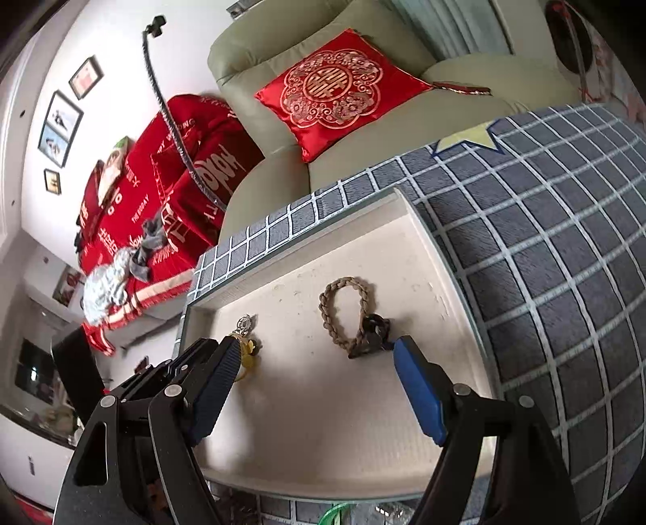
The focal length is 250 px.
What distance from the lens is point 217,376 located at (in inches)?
3.42

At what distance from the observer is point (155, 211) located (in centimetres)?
133.7

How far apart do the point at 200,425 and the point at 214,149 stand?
1102 mm

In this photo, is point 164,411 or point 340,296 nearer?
point 164,411

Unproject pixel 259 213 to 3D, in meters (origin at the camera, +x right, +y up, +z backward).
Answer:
(-0.121, 0.132, -0.504)

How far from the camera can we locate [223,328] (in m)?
0.281

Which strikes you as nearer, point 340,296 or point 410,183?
point 340,296

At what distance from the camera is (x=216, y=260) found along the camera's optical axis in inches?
15.15

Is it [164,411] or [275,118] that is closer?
[164,411]

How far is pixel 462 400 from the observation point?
0.065 metres

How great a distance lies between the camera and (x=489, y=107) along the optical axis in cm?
30.6

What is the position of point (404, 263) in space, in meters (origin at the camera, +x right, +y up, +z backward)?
(0.070, 0.010, -0.188)

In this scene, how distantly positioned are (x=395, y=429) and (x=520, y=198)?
204 mm

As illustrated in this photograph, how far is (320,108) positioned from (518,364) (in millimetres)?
685

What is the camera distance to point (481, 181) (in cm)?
18.0

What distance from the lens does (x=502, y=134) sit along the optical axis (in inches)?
7.16

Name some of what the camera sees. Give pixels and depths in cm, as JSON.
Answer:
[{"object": "tray", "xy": [439, 259], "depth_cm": 14.4}]

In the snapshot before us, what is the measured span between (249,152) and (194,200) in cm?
52.4
